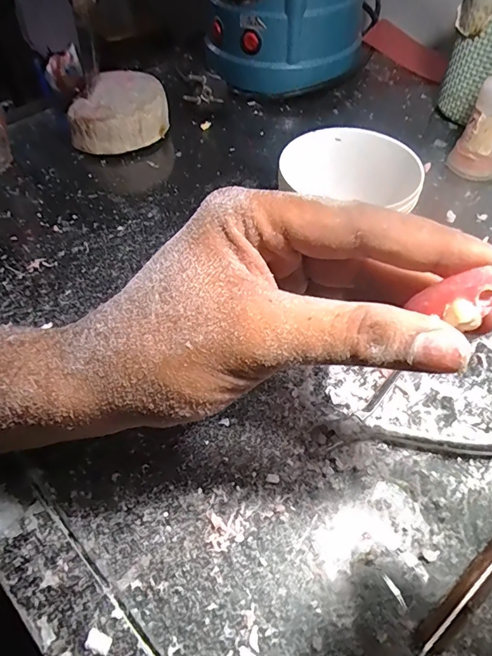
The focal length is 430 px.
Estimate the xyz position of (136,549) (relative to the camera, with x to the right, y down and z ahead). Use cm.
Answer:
(-5.1, 10.3, 19.7)

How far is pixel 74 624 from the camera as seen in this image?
183mm

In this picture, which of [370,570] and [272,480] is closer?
[370,570]

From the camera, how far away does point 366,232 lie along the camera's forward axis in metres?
0.130

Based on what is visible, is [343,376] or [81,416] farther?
[343,376]

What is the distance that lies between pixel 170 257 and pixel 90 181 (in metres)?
0.273

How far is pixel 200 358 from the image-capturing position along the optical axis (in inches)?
5.14

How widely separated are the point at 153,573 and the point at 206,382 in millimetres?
114

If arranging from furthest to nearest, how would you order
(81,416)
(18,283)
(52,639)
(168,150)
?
1. (168,150)
2. (18,283)
3. (52,639)
4. (81,416)

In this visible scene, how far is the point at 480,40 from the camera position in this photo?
358 mm

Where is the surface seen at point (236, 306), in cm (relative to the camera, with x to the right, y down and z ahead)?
(-0.3, -0.7, 13.1)

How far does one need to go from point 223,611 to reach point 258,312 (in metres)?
0.138

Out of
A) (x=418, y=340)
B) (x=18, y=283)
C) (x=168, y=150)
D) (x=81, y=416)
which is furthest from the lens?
(x=168, y=150)

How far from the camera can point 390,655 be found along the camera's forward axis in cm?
17.3

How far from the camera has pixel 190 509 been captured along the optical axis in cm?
20.7

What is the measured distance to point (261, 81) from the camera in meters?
0.437

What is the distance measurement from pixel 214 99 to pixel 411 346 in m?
0.369

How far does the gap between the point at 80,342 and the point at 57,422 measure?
0.101 ft

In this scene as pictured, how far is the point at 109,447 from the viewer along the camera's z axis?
22.7 centimetres

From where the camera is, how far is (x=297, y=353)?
13.0 cm

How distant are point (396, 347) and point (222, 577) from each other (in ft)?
0.439

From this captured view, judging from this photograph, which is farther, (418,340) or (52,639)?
(52,639)

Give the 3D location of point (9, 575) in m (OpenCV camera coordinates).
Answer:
(-0.108, 0.113, 0.194)
